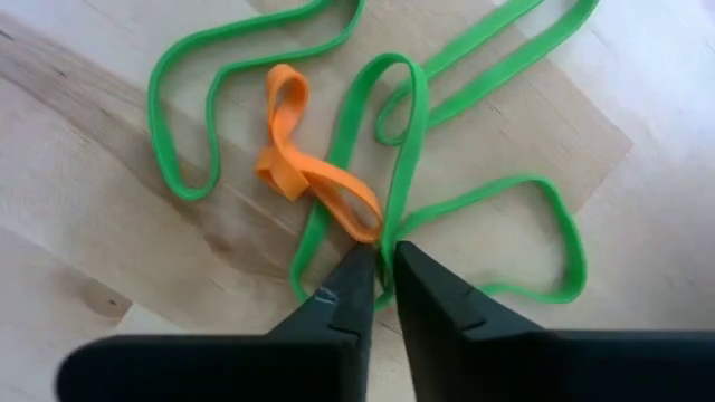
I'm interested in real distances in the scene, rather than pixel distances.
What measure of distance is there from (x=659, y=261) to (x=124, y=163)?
6.82 inches

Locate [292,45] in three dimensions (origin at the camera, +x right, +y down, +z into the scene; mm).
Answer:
(-17, -42, 98)

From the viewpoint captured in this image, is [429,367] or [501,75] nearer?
[429,367]

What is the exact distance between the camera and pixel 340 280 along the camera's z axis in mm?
77

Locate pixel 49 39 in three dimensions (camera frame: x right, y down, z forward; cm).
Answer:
(-7.8, -4.1, 9.2)

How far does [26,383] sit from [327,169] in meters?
0.111

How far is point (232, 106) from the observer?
99 millimetres

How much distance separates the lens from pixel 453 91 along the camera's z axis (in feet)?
0.342

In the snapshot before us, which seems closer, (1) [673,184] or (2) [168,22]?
(2) [168,22]

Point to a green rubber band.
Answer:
[408,124]

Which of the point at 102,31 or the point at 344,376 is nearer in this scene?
the point at 344,376

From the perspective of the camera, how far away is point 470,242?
114 millimetres

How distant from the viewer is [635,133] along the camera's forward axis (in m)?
0.114

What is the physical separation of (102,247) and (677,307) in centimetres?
19.0

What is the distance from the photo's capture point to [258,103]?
10.0cm

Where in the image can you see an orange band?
(293, 158)

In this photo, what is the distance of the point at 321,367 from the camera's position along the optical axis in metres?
0.034

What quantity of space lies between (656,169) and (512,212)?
0.167 feet

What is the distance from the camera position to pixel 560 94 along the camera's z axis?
10.9 centimetres
